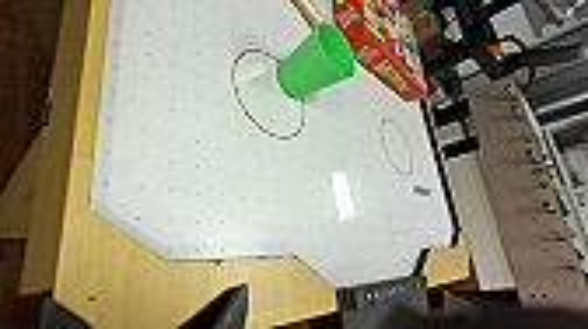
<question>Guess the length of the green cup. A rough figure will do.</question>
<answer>11 centimetres</answer>
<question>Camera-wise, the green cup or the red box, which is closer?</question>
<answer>the green cup</answer>
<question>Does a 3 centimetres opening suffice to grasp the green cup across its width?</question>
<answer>no</answer>
